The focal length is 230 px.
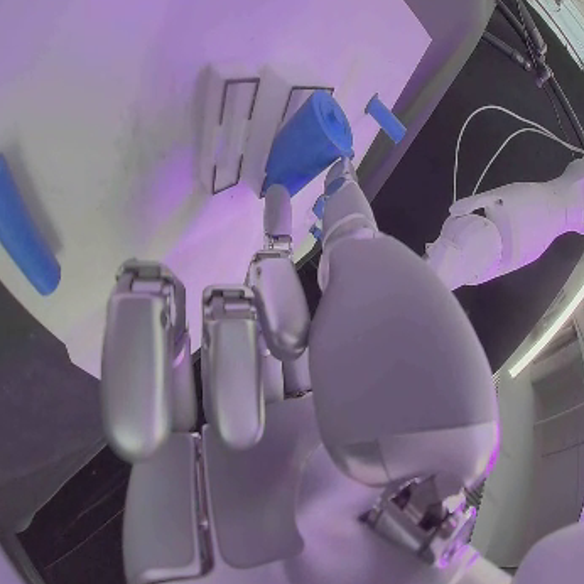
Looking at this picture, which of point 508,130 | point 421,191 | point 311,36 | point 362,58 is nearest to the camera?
point 311,36

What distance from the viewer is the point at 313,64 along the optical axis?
0.112 meters

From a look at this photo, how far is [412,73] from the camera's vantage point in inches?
8.41

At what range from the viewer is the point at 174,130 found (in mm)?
87

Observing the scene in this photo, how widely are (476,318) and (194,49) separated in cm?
110.6

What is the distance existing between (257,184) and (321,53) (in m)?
0.080

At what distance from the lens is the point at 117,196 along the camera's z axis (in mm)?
86

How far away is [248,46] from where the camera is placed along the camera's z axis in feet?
0.258

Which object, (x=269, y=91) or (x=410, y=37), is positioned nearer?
(x=269, y=91)

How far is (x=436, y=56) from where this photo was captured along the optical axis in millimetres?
225

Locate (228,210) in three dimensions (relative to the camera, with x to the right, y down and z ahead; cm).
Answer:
(-4.9, -4.9, 16.5)

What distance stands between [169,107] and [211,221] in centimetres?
8.6

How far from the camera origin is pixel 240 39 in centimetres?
7.3

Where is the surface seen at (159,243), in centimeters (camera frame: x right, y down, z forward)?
(-8.4, -2.2, 13.1)

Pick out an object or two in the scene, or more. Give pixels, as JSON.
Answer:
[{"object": "blue bar", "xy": [16, 225]}]

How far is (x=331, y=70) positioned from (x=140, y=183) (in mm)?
133

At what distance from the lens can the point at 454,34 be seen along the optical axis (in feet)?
0.669

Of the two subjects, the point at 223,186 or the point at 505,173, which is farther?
the point at 505,173
